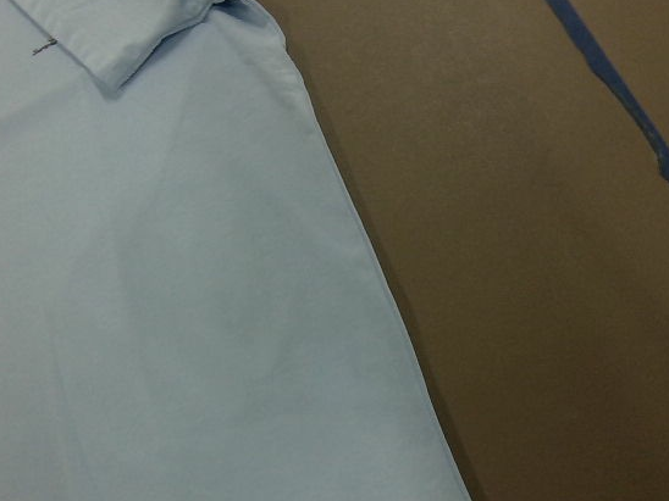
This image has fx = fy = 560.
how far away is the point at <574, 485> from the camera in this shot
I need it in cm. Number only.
24.0

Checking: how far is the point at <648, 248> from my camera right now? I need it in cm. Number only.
25.9

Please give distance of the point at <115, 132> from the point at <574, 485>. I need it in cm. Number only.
32.9

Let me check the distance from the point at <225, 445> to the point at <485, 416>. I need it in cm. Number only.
12.9

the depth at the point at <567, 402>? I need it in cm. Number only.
25.0

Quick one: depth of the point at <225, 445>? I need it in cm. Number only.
28.6

